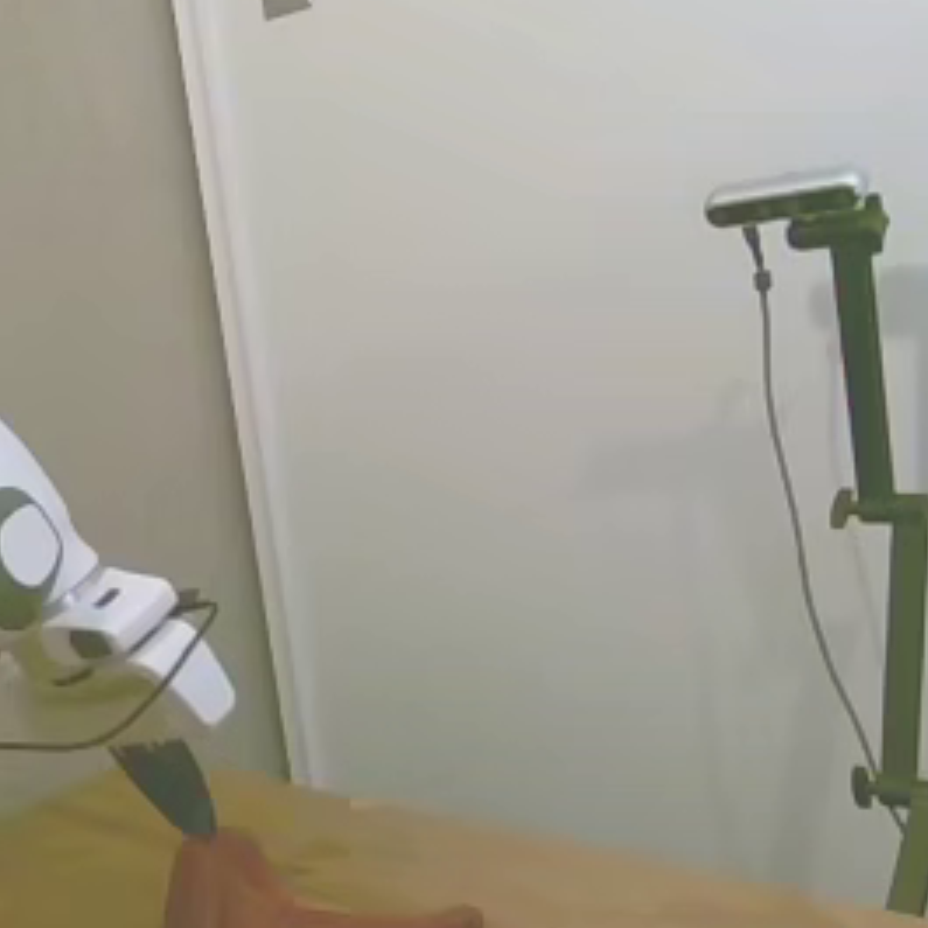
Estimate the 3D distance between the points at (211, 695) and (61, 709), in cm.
14.2
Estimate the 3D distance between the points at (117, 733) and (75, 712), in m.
0.038
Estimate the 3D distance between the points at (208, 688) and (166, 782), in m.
0.113
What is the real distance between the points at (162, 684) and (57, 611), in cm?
8.7
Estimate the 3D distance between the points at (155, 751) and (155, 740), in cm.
1.1
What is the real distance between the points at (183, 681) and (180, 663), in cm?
1.2
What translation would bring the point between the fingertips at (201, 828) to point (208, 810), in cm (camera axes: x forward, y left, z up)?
-1.0, -0.6, 1.4
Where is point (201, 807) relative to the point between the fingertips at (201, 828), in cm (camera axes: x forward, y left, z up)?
-1.6, -0.2, 1.8
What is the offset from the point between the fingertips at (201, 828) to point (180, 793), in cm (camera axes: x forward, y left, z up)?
-3.3, 1.2, 3.1
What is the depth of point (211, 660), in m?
0.927
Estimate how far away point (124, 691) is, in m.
0.948
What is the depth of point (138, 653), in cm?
90.2
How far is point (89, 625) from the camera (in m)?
0.903
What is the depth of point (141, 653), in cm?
90.2
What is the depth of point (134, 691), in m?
0.941
